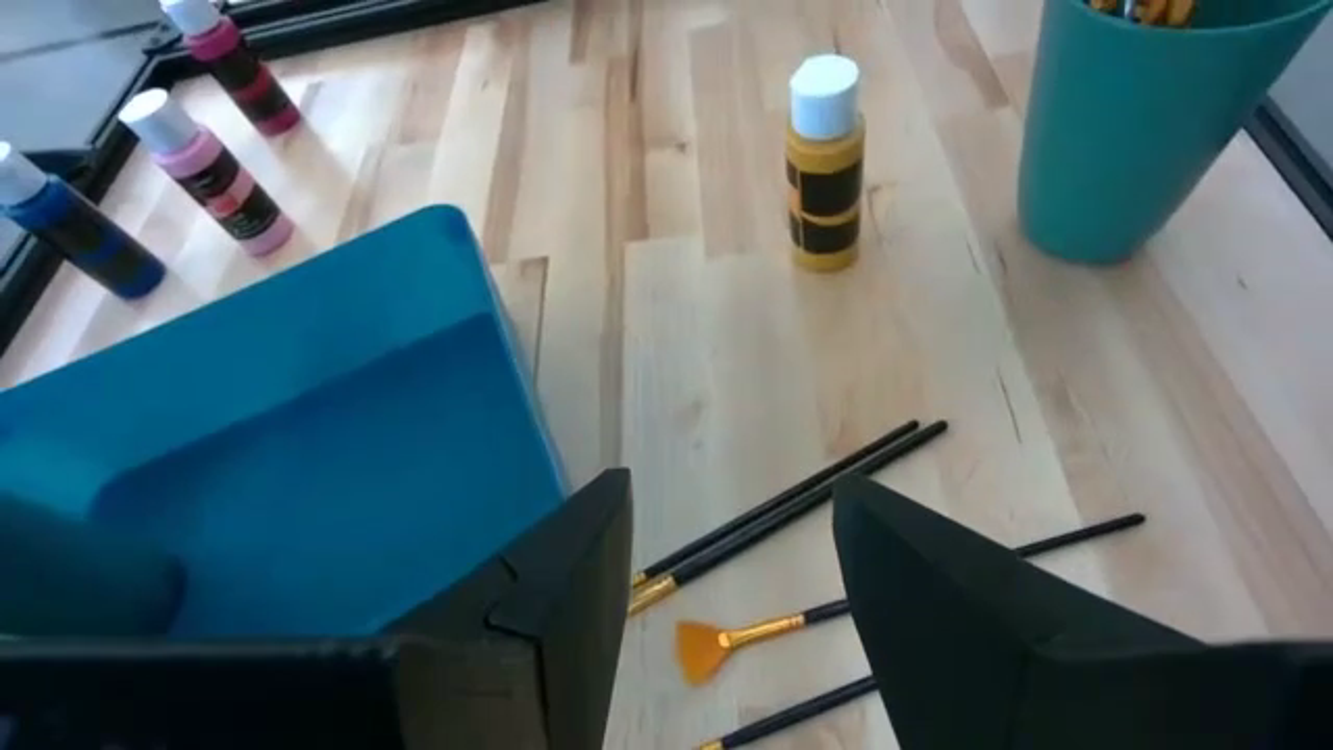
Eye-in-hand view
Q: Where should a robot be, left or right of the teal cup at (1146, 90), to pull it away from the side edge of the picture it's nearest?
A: left
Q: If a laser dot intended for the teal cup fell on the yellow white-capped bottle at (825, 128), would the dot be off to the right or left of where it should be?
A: left
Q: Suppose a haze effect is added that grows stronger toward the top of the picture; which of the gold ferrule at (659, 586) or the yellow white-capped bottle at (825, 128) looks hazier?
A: the yellow white-capped bottle
